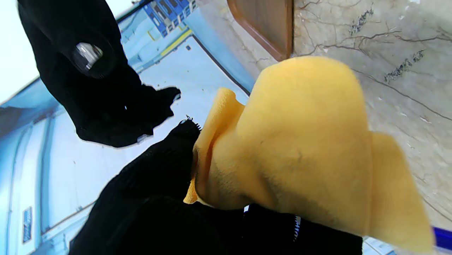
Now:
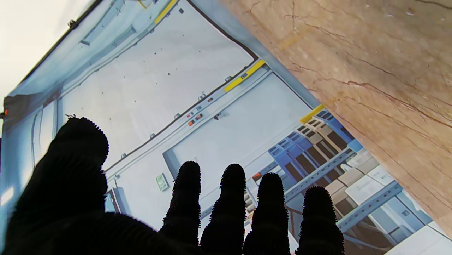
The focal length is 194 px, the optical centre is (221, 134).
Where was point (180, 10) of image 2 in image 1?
[188, 47]
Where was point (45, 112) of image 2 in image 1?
[35, 130]
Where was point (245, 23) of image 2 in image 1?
[249, 70]
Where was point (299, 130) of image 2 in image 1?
hidden
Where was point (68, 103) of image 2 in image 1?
[59, 125]
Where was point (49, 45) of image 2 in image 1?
hidden
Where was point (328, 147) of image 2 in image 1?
hidden
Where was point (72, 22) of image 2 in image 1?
hidden
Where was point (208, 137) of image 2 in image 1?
hidden
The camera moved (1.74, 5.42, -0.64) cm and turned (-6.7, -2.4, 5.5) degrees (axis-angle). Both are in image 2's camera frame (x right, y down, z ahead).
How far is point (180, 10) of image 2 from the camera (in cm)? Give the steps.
Match in image 1: (188, 47)
Lens distortion: small
Corrected for the turn = (188, 47) rotated by (6.7, 2.4, -5.5) degrees = (185, 22)
Shift in y = 22 - 10 = 12 px
Pixels from centre = 22 - 134 = -112 px
Depth = (focal length * move down - pixels from centre * move ahead) / shift = (194 * 5.42 - (-112) * (-0.64)) / 12 = (1051.48 - 71.68) / 12 = 979.8 / 12 = 81.6 cm
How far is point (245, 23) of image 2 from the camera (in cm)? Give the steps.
Match in image 1: (249, 70)
Lens distortion: small
Corrected for the turn = (249, 70) rotated by (6.7, 2.4, -5.5) degrees = (251, 40)
Shift in y = 40 - 23 = 17 px
Pixels from centre = 40 - 134 = -94 px
Depth = (focal length * move down - pixels from centre * move ahead) / shift = (194 * 5.42 - (-94) * (-0.64)) / 17 = (1051.48 - 60.16) / 17 = 991.32 / 17 = 58.3 cm
